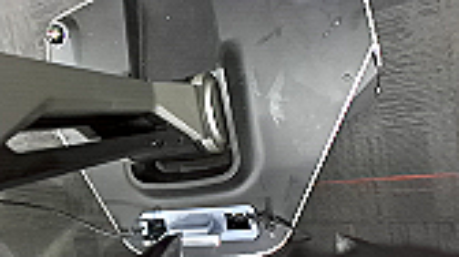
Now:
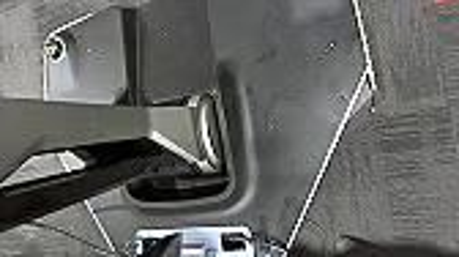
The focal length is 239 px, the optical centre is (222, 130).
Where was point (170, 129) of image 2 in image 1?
[175, 105]
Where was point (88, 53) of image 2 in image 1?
[91, 37]
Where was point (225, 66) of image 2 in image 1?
[228, 47]
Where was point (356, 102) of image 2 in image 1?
[361, 80]
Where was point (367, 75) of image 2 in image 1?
[372, 52]
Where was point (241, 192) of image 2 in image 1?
[245, 173]
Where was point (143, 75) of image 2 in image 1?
[146, 59]
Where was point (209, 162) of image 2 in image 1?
[214, 142]
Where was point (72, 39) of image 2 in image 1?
[75, 26]
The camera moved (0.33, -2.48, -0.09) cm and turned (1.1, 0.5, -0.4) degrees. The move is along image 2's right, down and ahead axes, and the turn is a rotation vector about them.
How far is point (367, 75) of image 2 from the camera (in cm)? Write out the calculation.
Same point in image 1: (372, 52)
Lens distortion: small
Without the rotation = (372, 52) rotated by (-1.1, -0.5, 0.4) degrees = (369, 58)
Disparity in y = 58 - 75 = -17 px
Pixels from centre = 58 - 130 = -72 px
Depth = (focal length * move down - pixels from centre * move ahead) / disparity = (239 * (-2.48) - (-72) * (-0.09)) / (-17) = (-592.72 - 6.48) / (-17) = -599.2 / (-17) = 35.2 cm
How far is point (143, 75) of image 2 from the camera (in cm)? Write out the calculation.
Same point in image 1: (146, 59)
Lens distortion: small
Without the rotation = (146, 59) rotated by (-1.1, -0.5, 0.4) degrees = (145, 63)
Disparity in y = 63 - 75 = -12 px
Pixels from centre = 63 - 130 = -67 px
Depth = (focal length * move down - pixels from centre * move ahead) / disparity = (239 * (-2.48) - (-67) * (-0.09)) / (-12) = (-592.72 - 6.03) / (-12) = -598.75 / (-12) = 49.9 cm
